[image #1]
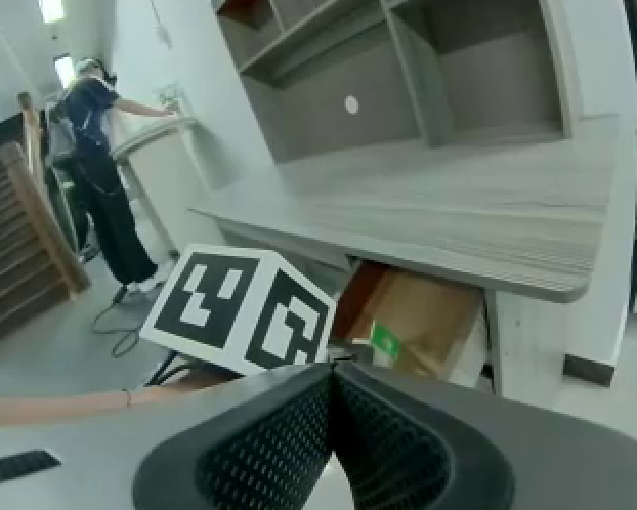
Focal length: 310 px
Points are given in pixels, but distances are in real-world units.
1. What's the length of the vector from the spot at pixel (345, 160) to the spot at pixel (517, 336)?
About 530 mm.
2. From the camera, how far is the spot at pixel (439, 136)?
About 537 mm.
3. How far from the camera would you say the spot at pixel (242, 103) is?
About 1170 mm.
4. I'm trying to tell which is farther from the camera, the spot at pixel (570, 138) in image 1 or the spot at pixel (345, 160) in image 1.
The spot at pixel (345, 160) in image 1.
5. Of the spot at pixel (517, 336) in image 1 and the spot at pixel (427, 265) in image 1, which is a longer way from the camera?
The spot at pixel (517, 336) in image 1.
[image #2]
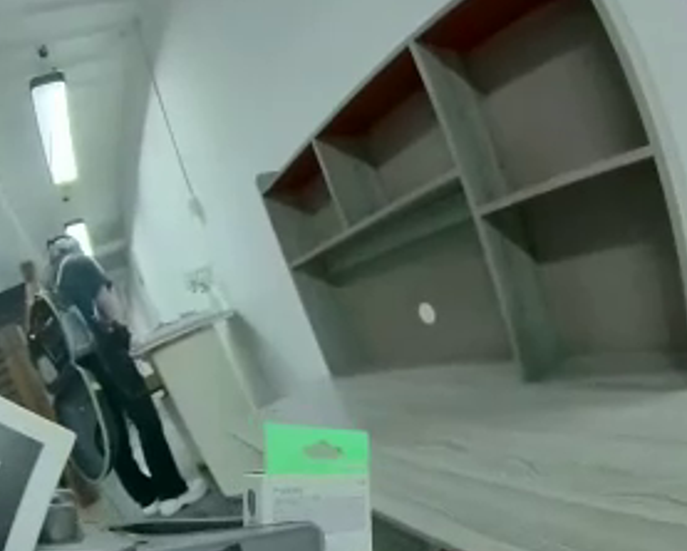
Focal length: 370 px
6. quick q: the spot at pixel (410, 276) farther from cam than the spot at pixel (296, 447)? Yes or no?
Yes.
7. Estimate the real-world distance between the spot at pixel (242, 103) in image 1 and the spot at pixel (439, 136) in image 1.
About 930 mm.
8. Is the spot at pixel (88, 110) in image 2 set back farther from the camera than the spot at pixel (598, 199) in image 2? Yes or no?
Yes.
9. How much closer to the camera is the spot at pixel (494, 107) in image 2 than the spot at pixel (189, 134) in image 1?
1201 mm.
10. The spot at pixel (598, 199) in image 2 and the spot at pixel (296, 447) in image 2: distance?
About 542 mm.
